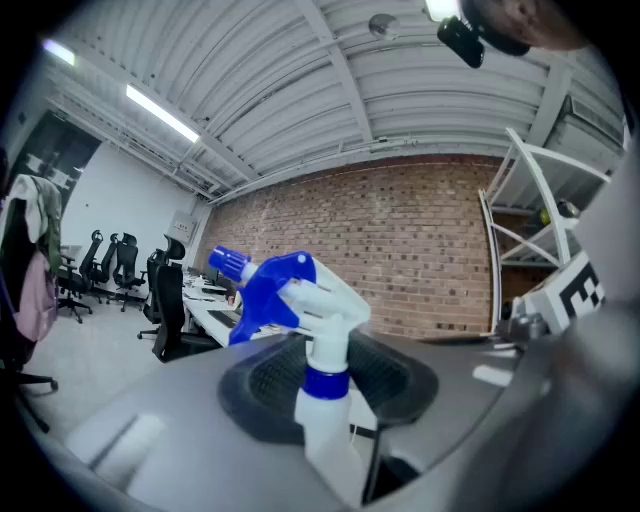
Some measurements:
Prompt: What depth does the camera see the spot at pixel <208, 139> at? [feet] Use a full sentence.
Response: The range from the camera to the spot at pixel <208, 139> is 4.8 ft.

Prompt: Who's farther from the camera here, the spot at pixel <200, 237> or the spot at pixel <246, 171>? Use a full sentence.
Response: Between the spot at pixel <200, 237> and the spot at pixel <246, 171>, the more distant from the lens is the spot at pixel <200, 237>.

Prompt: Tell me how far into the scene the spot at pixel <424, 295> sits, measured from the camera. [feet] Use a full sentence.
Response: The distance between the camera and the spot at pixel <424, 295> comes out to 3.0 ft.

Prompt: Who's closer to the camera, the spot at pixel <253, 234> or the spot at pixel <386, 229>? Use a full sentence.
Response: Of the spot at pixel <253, 234> and the spot at pixel <386, 229>, the one in front from the camera's view is the spot at pixel <386, 229>.

